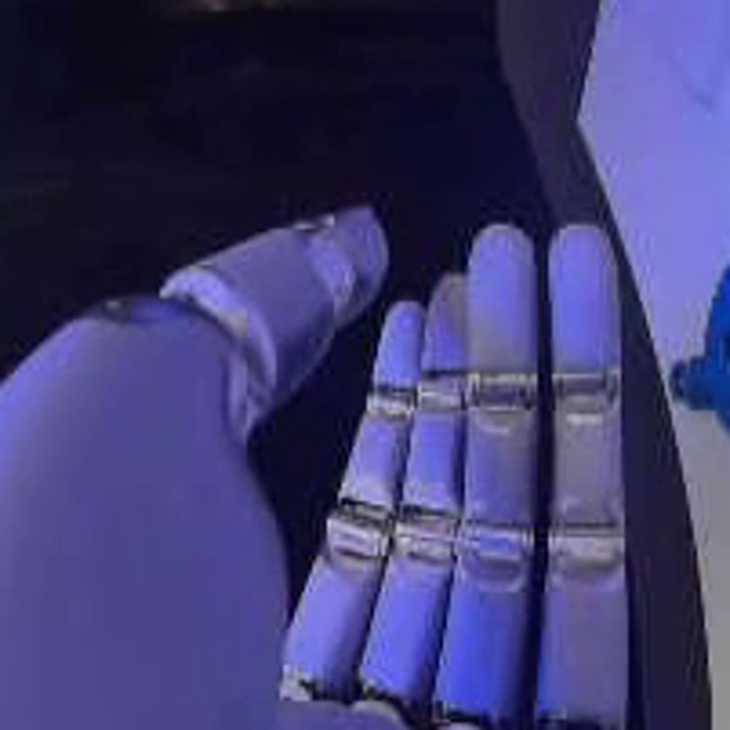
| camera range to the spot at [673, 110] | 8.0 inches. |
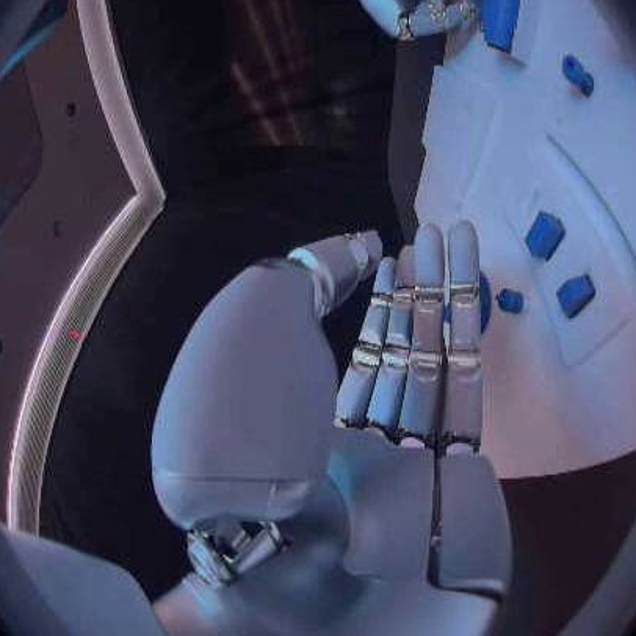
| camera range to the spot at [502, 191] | 4.4 inches. |
